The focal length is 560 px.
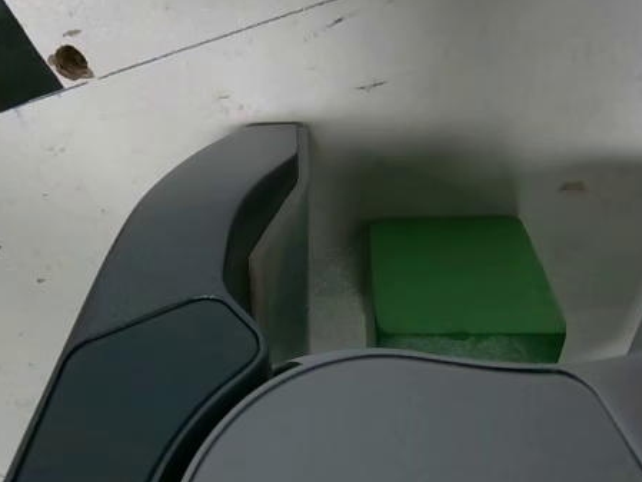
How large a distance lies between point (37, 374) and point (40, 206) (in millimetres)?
72

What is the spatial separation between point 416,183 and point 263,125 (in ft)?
0.127

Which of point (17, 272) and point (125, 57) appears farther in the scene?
point (17, 272)

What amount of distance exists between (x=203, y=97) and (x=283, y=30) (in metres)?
0.023

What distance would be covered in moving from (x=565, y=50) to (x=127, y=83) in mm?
92

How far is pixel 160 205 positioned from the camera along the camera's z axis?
0.093m

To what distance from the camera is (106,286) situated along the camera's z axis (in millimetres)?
79

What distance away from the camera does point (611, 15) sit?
0.109 m

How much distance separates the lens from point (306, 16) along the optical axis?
10.8cm

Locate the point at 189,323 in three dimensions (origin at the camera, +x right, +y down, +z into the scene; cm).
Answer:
(-1.7, 1.1, 7.3)

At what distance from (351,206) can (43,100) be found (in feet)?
0.247

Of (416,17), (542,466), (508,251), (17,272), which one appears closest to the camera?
(542,466)

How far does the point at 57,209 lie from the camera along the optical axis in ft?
0.456

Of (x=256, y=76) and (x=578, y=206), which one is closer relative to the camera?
(x=256, y=76)

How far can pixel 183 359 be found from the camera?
6.9 cm

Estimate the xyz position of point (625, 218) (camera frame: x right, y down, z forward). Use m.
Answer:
(0.075, -0.006, 0.141)

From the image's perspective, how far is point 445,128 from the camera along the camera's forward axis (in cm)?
12.4

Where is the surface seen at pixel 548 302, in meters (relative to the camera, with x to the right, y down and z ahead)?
(0.046, 0.012, 0.117)

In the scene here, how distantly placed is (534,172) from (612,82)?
0.025 m

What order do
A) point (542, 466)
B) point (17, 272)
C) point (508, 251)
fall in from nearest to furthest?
point (542, 466), point (508, 251), point (17, 272)

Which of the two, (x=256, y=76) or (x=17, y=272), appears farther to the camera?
(x=17, y=272)

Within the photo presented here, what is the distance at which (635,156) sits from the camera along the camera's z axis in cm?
13.0

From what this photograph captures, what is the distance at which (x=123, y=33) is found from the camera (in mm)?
110
